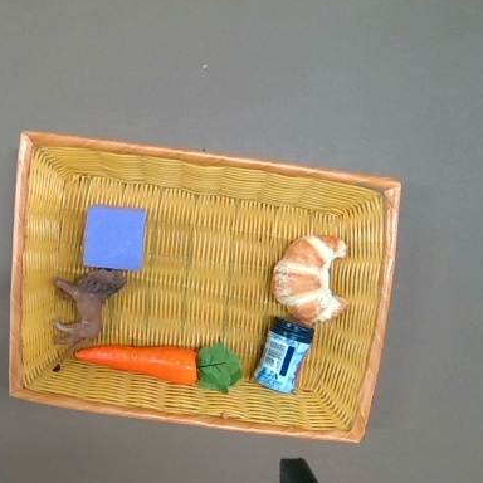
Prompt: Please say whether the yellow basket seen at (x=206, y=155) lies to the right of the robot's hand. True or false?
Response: True.

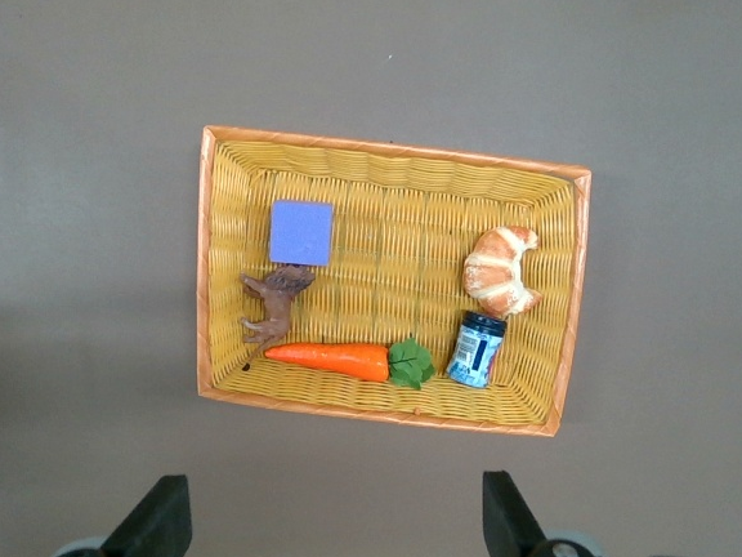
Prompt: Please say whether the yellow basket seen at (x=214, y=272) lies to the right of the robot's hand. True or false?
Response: False.

